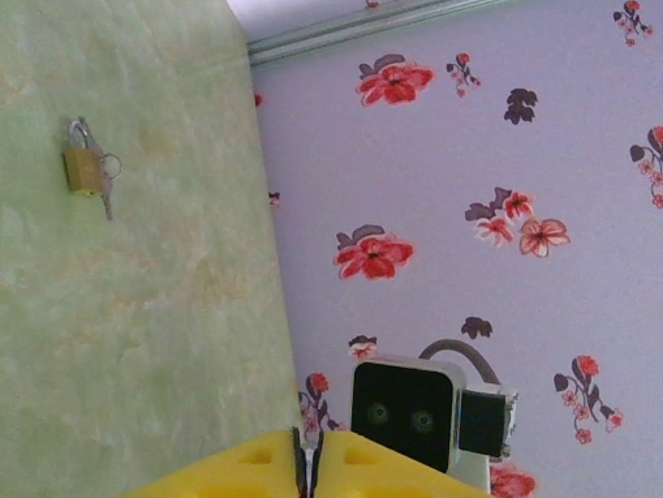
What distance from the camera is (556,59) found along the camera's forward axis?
785mm

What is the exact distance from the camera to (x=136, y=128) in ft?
1.234

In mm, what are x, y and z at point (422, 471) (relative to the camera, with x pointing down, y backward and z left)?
(32, -73, -13)

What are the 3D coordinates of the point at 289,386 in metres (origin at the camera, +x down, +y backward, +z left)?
(0.181, -0.665, 0.055)

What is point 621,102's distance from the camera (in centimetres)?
76.3

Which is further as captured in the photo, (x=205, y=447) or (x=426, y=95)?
(x=426, y=95)

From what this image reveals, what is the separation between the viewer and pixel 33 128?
258 millimetres

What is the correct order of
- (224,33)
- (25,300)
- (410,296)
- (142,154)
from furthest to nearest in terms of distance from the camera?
(410,296) > (224,33) > (142,154) > (25,300)

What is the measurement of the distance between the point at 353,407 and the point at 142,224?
218 millimetres

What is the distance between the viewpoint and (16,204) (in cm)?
23.5

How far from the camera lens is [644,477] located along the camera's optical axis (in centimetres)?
68.0

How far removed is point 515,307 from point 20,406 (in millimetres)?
660

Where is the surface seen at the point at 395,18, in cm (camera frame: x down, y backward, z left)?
(-35.7, -81.2, -9.8)

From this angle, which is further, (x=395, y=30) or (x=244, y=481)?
(x=395, y=30)

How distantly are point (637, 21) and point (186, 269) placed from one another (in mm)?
753

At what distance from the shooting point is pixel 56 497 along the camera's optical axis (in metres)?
0.221

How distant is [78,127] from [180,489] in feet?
0.921

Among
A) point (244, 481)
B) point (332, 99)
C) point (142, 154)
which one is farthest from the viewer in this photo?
point (332, 99)

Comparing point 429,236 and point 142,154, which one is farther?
point 429,236

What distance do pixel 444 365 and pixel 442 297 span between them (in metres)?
0.556

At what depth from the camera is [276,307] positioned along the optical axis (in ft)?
2.245

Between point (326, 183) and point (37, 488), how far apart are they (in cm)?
64.3

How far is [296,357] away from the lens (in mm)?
768
